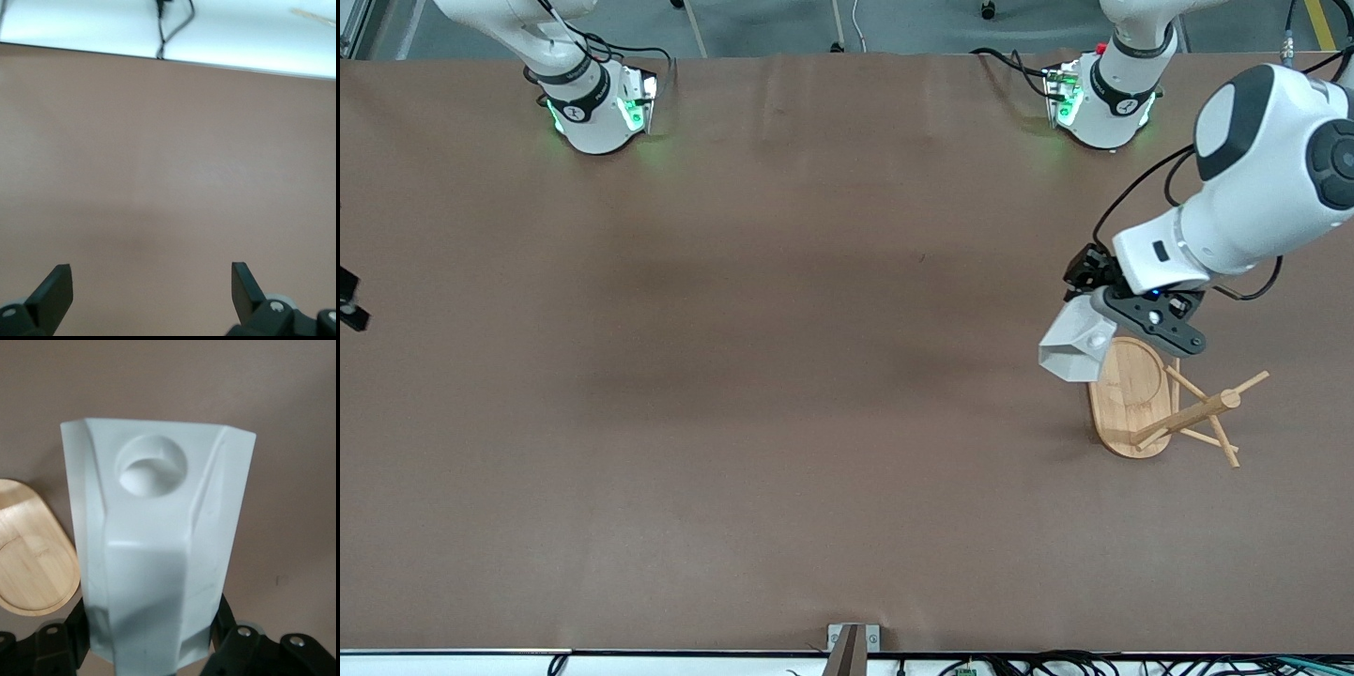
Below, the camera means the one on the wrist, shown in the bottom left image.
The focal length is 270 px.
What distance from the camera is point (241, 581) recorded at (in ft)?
1.61

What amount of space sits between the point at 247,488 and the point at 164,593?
1.301ft

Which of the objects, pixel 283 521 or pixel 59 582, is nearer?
pixel 59 582

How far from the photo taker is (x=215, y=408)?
44.6 cm

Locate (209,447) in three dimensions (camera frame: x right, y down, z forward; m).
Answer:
(0.016, -0.023, 0.101)

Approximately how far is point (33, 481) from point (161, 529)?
36.8cm

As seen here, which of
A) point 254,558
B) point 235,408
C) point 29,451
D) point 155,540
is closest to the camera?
point 155,540

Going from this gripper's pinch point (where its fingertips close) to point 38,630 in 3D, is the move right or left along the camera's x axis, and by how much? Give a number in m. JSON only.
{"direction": "left", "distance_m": 0.045}

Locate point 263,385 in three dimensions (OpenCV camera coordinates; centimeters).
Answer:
(16.1, -20.8, 45.7)

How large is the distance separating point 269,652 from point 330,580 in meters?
0.52

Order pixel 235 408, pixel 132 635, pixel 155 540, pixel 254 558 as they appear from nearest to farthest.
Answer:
pixel 155 540
pixel 132 635
pixel 235 408
pixel 254 558

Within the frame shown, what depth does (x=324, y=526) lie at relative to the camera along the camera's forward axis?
1.677ft

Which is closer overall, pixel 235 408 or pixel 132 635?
pixel 132 635

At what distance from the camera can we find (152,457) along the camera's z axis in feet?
0.34

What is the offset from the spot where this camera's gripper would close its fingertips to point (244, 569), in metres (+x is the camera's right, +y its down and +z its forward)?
(0.148, 0.047, 0.326)

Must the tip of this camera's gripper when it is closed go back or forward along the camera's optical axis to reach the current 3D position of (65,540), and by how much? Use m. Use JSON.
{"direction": "forward", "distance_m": 0.252}

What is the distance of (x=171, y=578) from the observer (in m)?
0.10

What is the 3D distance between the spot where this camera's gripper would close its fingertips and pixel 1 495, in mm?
333

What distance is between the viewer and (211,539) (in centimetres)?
11.3

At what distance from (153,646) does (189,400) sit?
396mm

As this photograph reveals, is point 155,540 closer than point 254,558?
Yes

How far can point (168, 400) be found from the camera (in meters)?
0.43

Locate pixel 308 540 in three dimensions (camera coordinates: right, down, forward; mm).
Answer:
(266, 62, 508)

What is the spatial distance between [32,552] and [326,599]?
549mm

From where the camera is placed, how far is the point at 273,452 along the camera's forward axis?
0.47 meters

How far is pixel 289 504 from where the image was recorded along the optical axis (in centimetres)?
49.2

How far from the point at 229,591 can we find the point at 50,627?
42.0 cm
